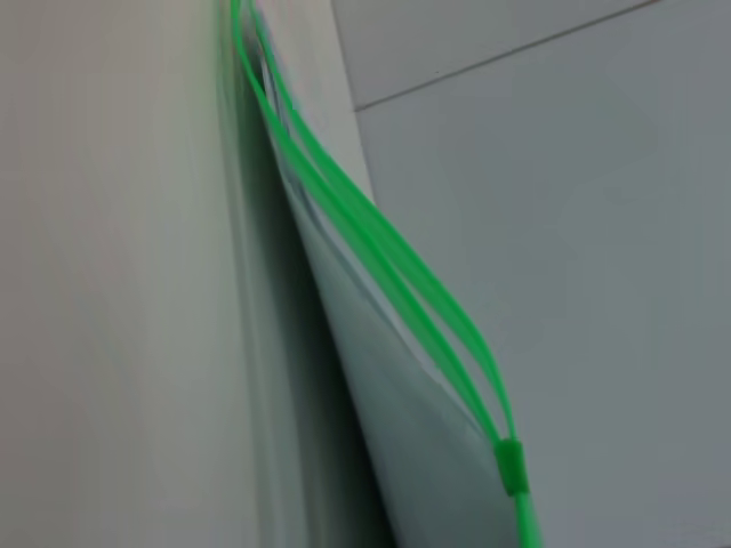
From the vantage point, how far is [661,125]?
49.0cm

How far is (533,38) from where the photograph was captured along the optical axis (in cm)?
55.0

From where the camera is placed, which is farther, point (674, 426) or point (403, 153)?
point (403, 153)

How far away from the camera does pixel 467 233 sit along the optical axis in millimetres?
483

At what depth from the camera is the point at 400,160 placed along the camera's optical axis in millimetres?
519

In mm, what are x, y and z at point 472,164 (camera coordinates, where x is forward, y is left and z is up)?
(505, -72, 81)

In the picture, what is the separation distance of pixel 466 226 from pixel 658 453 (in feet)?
0.618

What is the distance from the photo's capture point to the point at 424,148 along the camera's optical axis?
0.518 metres

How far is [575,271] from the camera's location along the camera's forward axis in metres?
0.456

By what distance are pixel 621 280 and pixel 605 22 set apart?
0.217m

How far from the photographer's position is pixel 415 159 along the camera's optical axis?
0.517 m

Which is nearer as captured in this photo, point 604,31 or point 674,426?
point 674,426

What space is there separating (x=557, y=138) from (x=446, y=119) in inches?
3.30

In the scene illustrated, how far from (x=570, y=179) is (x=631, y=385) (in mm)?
150

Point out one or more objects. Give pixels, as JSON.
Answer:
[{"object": "zipper", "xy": [378, 244]}]

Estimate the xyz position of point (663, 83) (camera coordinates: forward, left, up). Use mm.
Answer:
(503, -209, 138)

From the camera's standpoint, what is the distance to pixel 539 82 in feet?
1.729
